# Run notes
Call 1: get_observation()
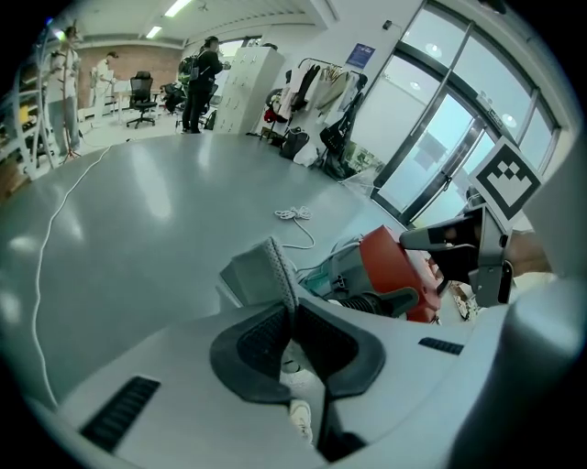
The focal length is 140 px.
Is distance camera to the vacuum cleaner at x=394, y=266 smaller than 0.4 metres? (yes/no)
yes
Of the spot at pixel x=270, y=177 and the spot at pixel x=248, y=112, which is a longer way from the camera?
Comparing the spot at pixel x=270, y=177 with the spot at pixel x=248, y=112, the object at greater depth is the spot at pixel x=248, y=112.
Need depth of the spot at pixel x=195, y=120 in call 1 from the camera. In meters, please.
The spot at pixel x=195, y=120 in call 1 sits 1.61 metres from the camera.
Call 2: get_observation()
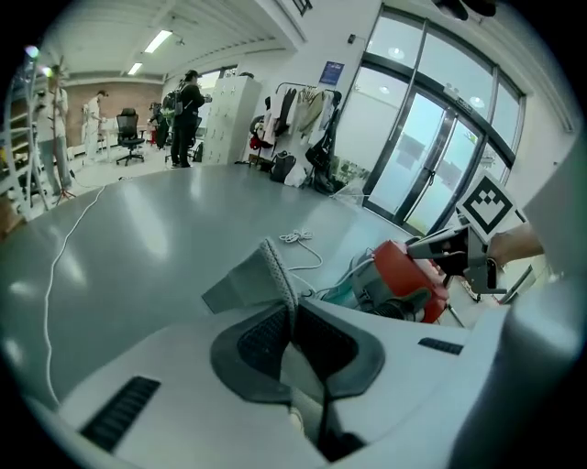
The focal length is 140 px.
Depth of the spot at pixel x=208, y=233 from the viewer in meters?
Looking through the camera, the spot at pixel x=208, y=233 is about 0.68 metres away.
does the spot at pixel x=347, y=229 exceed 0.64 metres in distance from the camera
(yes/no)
yes
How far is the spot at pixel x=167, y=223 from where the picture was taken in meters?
The spot at pixel x=167, y=223 lies at roughly 0.62 metres from the camera.
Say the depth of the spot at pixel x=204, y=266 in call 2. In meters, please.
Along the camera's viewing axis, the spot at pixel x=204, y=266 in call 2 is 0.52 metres out.
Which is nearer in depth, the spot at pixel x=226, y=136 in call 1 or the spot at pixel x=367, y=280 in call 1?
Comparing how far the spot at pixel x=226, y=136 in call 1 and the spot at pixel x=367, y=280 in call 1 are from the camera, the nearer is the spot at pixel x=367, y=280 in call 1.
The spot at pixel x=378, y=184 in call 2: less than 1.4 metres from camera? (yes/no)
no
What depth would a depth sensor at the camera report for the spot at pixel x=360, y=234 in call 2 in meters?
The scene depth at the spot at pixel x=360, y=234 in call 2 is 1.38 metres.
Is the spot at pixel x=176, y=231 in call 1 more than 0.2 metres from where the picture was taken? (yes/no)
yes
